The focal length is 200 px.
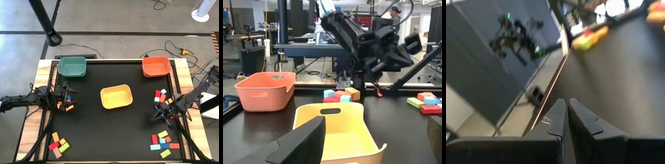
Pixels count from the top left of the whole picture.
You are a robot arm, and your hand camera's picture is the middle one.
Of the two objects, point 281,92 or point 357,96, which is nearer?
point 281,92

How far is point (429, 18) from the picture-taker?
12.866 ft

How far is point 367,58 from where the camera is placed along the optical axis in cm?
69.3

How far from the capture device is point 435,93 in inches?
29.78

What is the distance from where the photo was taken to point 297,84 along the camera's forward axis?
851 millimetres

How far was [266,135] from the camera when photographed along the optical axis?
0.489m

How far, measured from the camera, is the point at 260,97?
1.969 ft

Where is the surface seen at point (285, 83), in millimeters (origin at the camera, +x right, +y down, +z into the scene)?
(-178, 8, 789)

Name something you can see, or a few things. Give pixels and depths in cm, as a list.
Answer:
- yellow bin [340,138]: 45.1 cm

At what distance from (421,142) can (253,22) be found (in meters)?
4.869

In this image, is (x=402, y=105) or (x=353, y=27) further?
(x=353, y=27)

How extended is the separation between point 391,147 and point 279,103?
0.359m

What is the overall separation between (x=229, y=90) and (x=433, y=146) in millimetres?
3664

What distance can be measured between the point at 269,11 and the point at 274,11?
0.132 m

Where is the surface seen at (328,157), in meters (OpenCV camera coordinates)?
(-0.006, 0.148, 0.386)

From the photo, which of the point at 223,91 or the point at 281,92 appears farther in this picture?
the point at 223,91

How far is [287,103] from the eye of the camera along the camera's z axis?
27.03 inches

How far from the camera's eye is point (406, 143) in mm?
428
